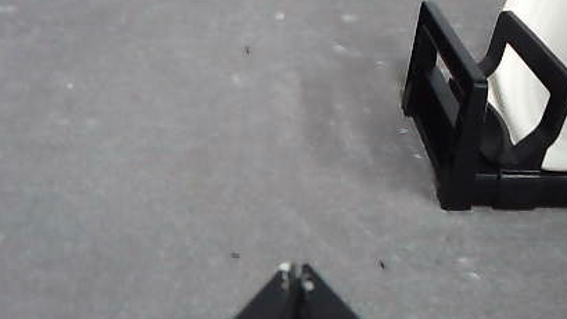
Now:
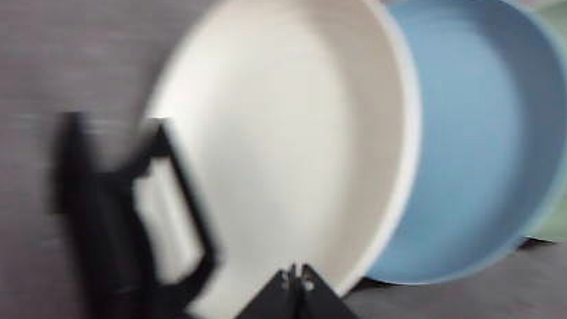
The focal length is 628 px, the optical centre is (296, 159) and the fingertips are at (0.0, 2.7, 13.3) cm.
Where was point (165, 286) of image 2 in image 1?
[517, 142]
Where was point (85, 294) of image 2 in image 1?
[436, 160]
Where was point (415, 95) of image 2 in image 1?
out of view
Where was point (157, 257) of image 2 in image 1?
[508, 128]
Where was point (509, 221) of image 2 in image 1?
out of view
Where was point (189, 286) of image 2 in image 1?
[542, 129]
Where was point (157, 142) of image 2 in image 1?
[505, 25]
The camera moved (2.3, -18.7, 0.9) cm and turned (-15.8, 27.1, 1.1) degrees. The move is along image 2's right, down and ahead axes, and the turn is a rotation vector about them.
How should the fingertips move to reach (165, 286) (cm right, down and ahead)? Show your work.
In image 1: (517, 142)
Lens distortion: small
With the camera's turn undone = (517, 142) rotated by (15.8, -27.1, -1.1) degrees = (210, -37)
Disparity in y = -37 − 286 = -323 px
Pixels from centre = -37 − 159 = -196 px
Depth = (focal length × move down − pixels from centre × move ahead) / disparity = (628 × (-18.7) − (-196) × 0.9) / (-323) = (-11743.6 − (-176.4)) / (-323) = -11567.2 / (-323) = 35.8 cm
Right of the camera = (x − centre x) × depth / focal length = (165 − 296) × 35.8 / 628 = -7.5 cm
Down from the camera = (y − centre y) × depth / focal length = (286 − 159) × 35.8 / 628 = 7.2 cm
Offset = (right, down, depth) − fingertips = (-7.5, 7.2, 35.8) − (0.0, 2.7, 13.3) = (-7.5, 4.5, 22.5) cm
Would closing now pinch that exact spot? no
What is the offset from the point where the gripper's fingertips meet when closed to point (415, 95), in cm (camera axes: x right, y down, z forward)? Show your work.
In image 1: out of view, so can't triangulate
Depth ≈ 31.6 cm
Right of the camera = (x − centre x) × depth / focal length = (415 − 296) × 31.6 / 628 = 6.0 cm
Down from the camera = (y − centre y) × depth / focal length = (95 − 159) × 31.6 / 628 = -3.2 cm
Offset = (right, down, depth) − fingertips = (6.0, -3.2, 31.6) − (0.0, 2.7, 13.3) = (6.0, -5.9, 18.3) cm
Would closing now pinch that exact spot? no
